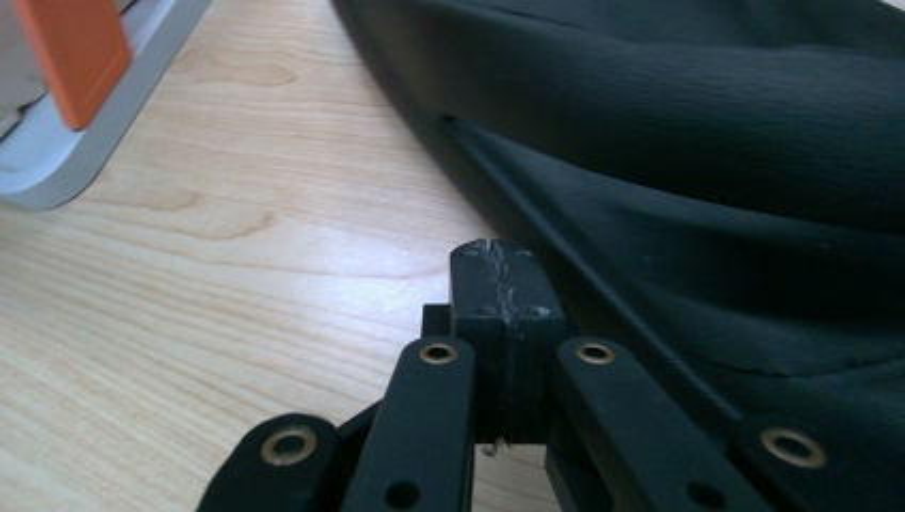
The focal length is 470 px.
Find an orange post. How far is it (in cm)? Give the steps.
Location: (73, 28)
Endpoints: (42, 66), (122, 32)
Size in pixels = sqrt((122 - 42)^2 + (66 - 32)^2) = 87 px
Real size ≈ 3.1 cm
Distance from the camera = focal length * real size / size in pixels = 470 * 3.1 / 87 = 16.7 cm
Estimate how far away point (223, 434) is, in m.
0.131
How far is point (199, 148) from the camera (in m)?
0.176
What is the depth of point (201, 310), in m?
0.148
